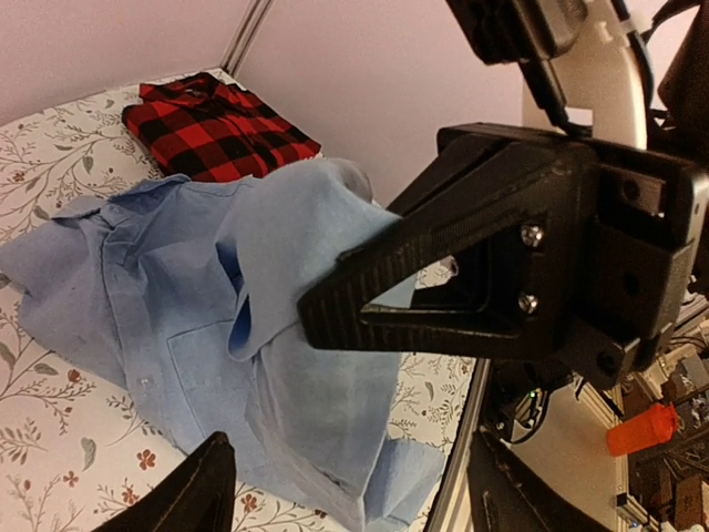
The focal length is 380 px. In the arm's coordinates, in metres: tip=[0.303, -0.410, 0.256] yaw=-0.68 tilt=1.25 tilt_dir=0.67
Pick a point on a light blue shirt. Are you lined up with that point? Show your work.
Light blue shirt: at (166, 287)
Spot straight below the gripper: (296, 470)
Gap right in the picture: about -0.062 m
Gap up in the picture: about 0.156 m
Picture right, in the arm's axes = (cos(yaw), sin(yaw)) = (cos(-0.68), sin(-0.68)) = (0.778, -0.629)
Picture up, in the arm's axes = (-sin(yaw), cos(yaw)) = (0.629, 0.778)
Move = gap right * picture right + gap up * picture up = -0.062 * (0.778, -0.629) + 0.156 * (0.629, 0.778) = (0.050, 0.160) m
Goal = tip + move = (0.303, -0.410) + (0.050, 0.160) = (0.353, -0.250) m
Length of the move = sqrt(0.050^2 + 0.160^2) = 0.168 m
Lined up (within 0.02 m)? 0.168 >= 0.02, so no
